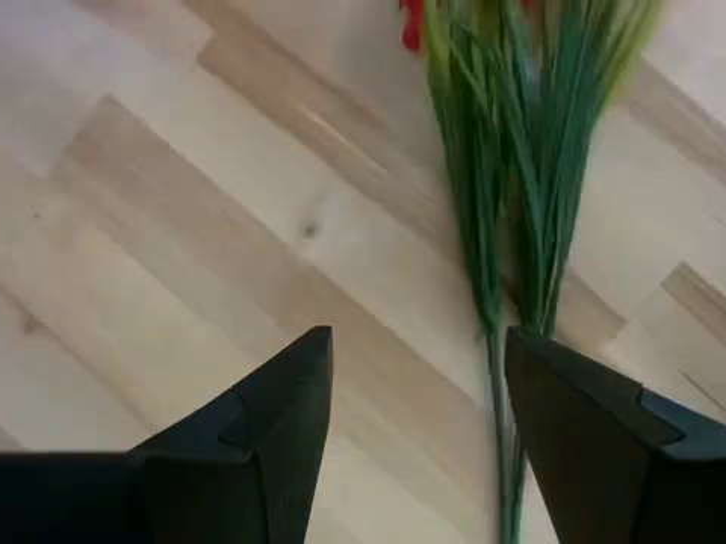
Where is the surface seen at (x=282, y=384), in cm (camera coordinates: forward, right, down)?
(7.7, -1.2, 1.7)

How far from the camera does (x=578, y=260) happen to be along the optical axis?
0.175 meters

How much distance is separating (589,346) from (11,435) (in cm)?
23.4

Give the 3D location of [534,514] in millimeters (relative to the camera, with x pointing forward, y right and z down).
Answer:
(185, 66, 93)

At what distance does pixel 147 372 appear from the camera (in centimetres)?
19.9

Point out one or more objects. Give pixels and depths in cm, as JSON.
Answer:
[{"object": "stems", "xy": [543, 200], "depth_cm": 16.2}]

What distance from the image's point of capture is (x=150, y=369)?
19.9 cm

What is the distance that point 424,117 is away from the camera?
177mm

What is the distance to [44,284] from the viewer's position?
0.201 meters

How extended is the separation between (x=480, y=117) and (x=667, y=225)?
79 mm

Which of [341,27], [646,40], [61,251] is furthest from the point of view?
[61,251]

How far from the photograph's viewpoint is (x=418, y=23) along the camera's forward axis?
0.170m

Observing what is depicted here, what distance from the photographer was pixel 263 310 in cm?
19.1

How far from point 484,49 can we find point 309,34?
6.5cm

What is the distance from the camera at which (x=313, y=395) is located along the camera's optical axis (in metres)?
0.084

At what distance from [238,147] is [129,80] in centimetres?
4.9

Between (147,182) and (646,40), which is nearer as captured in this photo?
(646,40)

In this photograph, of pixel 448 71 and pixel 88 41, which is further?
pixel 88 41
